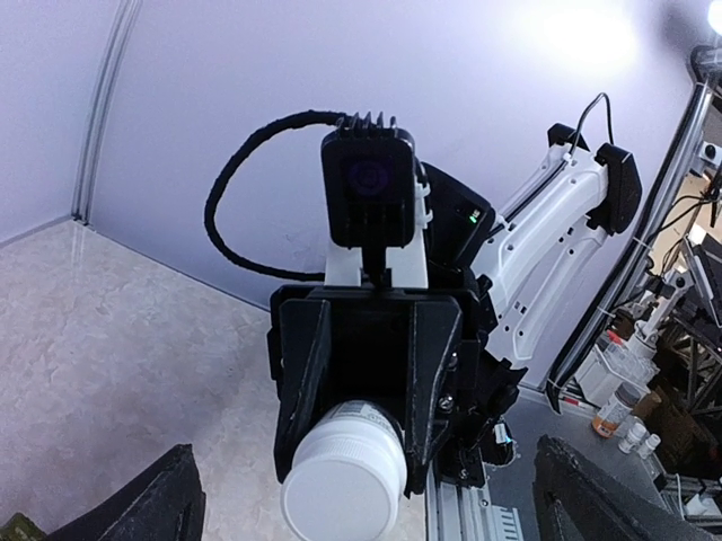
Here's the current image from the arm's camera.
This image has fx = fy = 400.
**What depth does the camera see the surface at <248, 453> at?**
37.2 centimeters

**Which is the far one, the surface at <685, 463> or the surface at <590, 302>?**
The surface at <685, 463>

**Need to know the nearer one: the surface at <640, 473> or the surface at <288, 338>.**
The surface at <288, 338>

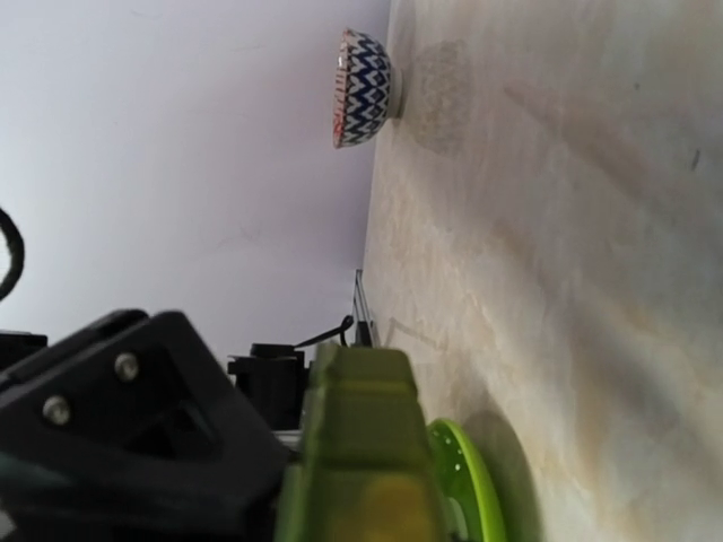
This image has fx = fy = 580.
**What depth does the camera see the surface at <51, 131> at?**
67.9 centimeters

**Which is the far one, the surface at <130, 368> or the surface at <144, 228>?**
The surface at <144, 228>

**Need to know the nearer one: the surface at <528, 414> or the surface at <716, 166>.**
The surface at <716, 166>

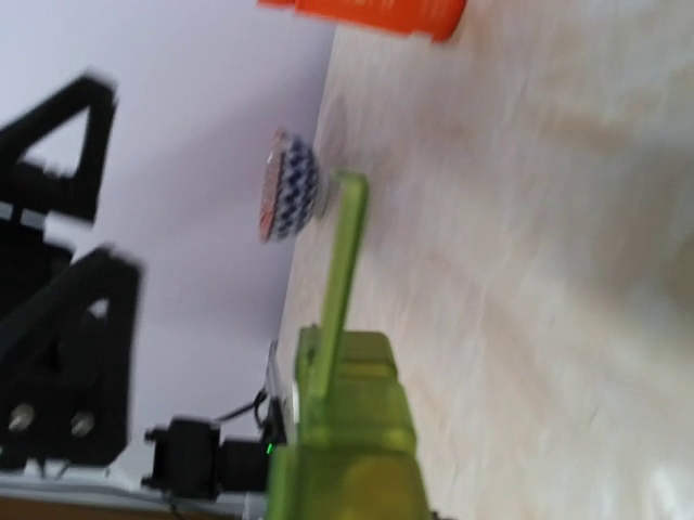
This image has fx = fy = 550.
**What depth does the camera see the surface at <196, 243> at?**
72.1 centimeters

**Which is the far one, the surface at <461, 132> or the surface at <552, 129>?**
The surface at <461, 132>

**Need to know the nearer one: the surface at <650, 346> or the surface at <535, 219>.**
The surface at <650, 346>

